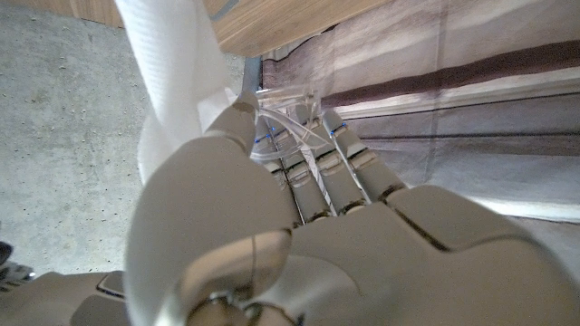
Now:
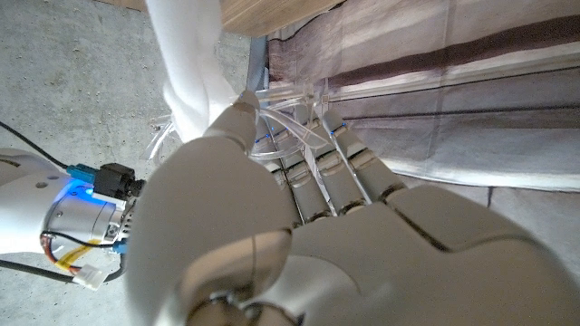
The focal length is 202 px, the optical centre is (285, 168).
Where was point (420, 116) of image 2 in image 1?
[415, 138]
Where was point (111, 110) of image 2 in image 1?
[96, 128]
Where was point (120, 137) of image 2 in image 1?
[105, 156]
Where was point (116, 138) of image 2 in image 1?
[100, 157]
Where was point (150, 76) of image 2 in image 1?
[140, 94]
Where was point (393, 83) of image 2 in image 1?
[386, 105]
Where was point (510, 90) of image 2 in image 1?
[507, 114]
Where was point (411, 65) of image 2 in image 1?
[405, 87]
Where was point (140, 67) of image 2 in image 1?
[129, 85]
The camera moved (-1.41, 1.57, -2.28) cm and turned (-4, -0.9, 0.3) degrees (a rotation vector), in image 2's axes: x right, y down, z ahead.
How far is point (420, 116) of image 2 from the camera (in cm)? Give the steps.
Same point in image 1: (415, 138)
Lens distortion: small
Without the rotation = (415, 138) rotated by (4, 0.9, -0.3) degrees = (421, 122)
Disparity in y = 122 - 116 = 6 px, too small to triangulate
Depth by eye: about 42.9 cm
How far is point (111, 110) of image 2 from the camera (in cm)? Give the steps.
Same point in image 1: (96, 128)
Lens distortion: small
Without the rotation = (96, 128) rotated by (4, 0.9, -0.3) degrees = (99, 115)
Disparity in x = 99 - 111 = -12 px
Pixels from centre = 99 - 285 = -186 px
Depth = (focal length * move right - pixels from centre * move ahead) / disparity = (202 * (-1.41) - (-186) * (-2.28)) / (-12) = (-284.82 - 424.08) / (-12) = -708.9 / (-12) = 59.1 cm
